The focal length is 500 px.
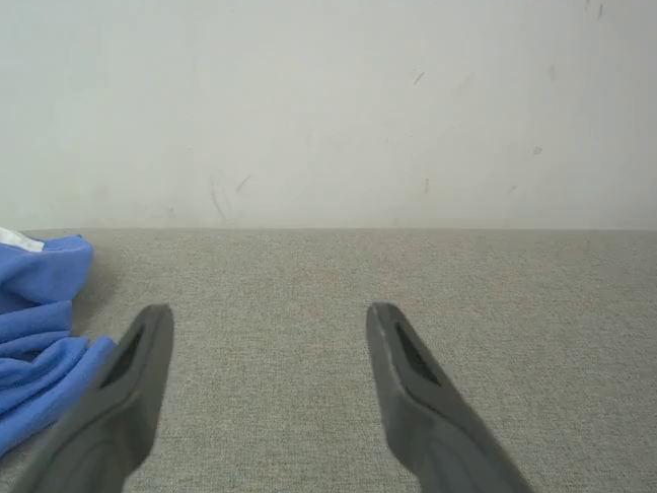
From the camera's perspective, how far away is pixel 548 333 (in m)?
0.346

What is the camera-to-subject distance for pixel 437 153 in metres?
0.606

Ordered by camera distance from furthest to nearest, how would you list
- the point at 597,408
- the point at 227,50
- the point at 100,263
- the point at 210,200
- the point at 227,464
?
the point at 210,200, the point at 227,50, the point at 100,263, the point at 597,408, the point at 227,464

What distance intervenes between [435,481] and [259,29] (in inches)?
20.62

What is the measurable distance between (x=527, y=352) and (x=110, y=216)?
1.673ft

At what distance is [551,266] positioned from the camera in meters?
0.427

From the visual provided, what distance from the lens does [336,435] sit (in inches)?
10.44

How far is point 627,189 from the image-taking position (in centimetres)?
64.5

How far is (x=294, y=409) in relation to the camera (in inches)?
10.95

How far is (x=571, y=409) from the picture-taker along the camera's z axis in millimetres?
288

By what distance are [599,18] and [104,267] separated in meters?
0.548

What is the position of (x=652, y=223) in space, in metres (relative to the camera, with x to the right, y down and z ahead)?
(0.418, -0.029, 0.673)

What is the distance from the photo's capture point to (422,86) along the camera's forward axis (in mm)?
563

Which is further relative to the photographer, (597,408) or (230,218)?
(230,218)

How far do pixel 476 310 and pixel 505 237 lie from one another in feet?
0.455

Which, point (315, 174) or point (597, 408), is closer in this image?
point (597, 408)

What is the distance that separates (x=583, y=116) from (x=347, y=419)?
0.489m

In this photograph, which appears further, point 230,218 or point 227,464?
point 230,218

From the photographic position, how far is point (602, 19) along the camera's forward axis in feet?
1.757

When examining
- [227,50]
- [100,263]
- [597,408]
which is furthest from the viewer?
[227,50]

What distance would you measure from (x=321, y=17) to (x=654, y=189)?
1.515 feet

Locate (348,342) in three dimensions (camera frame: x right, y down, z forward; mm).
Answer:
(13, 62, 328)

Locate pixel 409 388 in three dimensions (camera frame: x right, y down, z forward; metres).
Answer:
(0.012, 0.022, 0.079)
